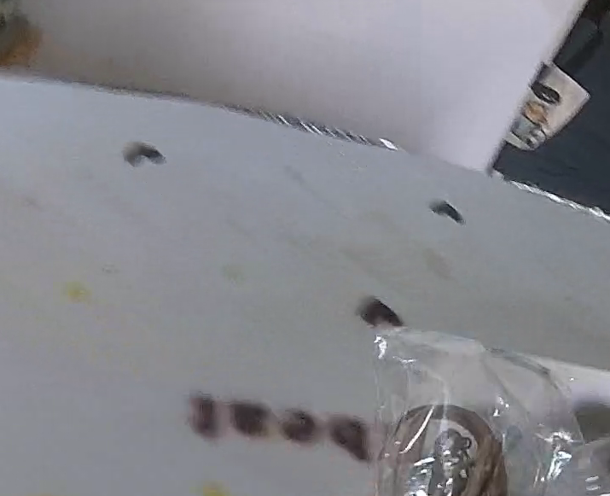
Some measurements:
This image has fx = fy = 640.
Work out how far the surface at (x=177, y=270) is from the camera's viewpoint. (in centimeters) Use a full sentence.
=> The camera sees the surface at (x=177, y=270) at a depth of 39 centimeters.
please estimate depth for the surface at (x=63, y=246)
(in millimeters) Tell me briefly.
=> The surface at (x=63, y=246) is at a depth of 383 millimeters.
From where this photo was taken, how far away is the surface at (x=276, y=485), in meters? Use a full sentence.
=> From the lens, the surface at (x=276, y=485) is about 0.29 meters away.
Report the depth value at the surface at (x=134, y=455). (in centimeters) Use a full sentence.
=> From the viewpoint of this photo, the surface at (x=134, y=455) is 28 centimeters away.
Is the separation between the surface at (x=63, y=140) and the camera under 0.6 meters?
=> yes
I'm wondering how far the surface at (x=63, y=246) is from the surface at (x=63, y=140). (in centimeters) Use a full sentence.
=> The vector from the surface at (x=63, y=140) to the surface at (x=63, y=246) has a length of 13 centimeters.
